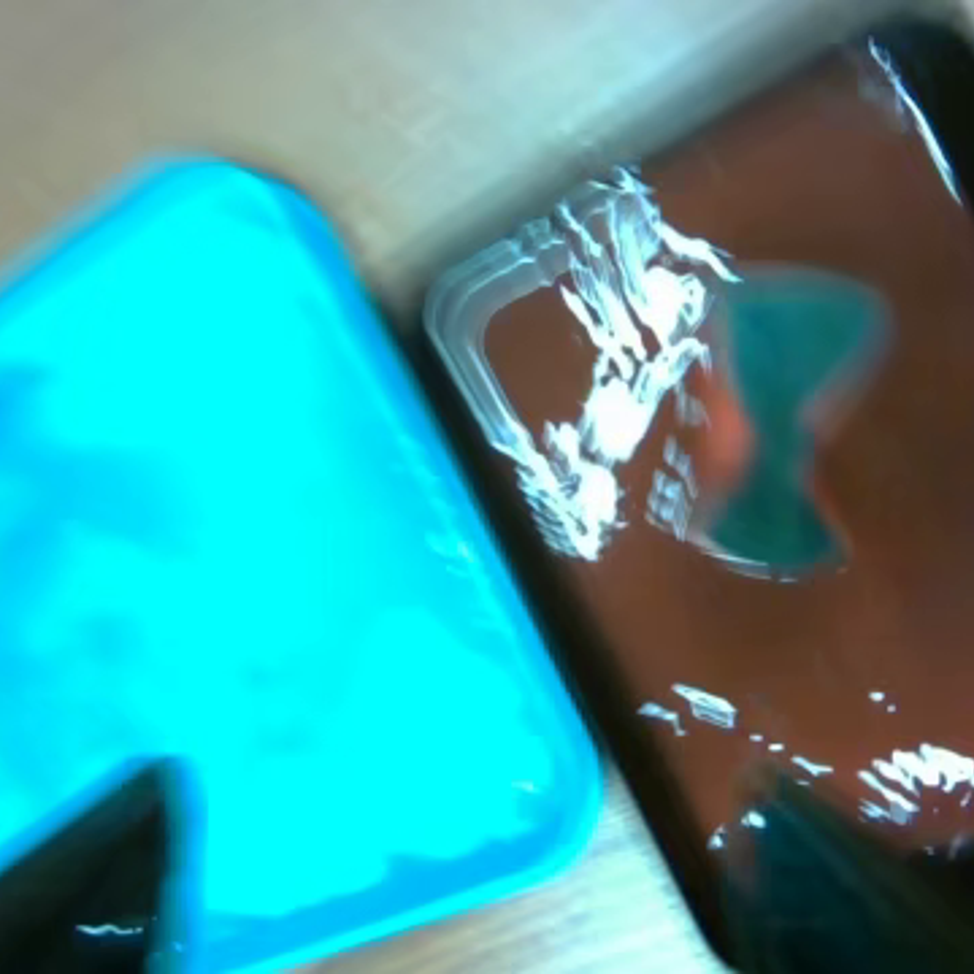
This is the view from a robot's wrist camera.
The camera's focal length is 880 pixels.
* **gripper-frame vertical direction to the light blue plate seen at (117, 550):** down
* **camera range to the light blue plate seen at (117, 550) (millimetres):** 383
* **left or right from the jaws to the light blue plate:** left
